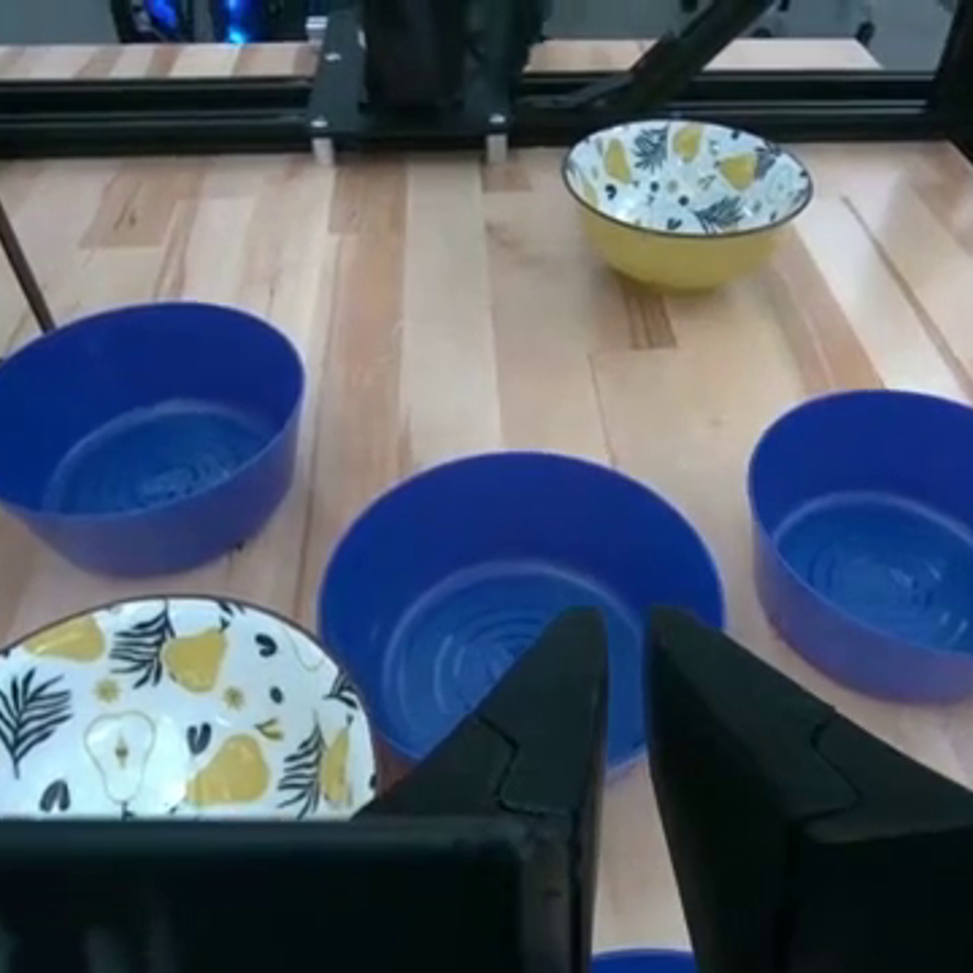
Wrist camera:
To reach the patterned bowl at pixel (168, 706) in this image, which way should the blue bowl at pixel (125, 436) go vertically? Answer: Down
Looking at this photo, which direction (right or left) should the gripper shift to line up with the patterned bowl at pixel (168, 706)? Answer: Left
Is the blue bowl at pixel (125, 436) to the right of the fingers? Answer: No
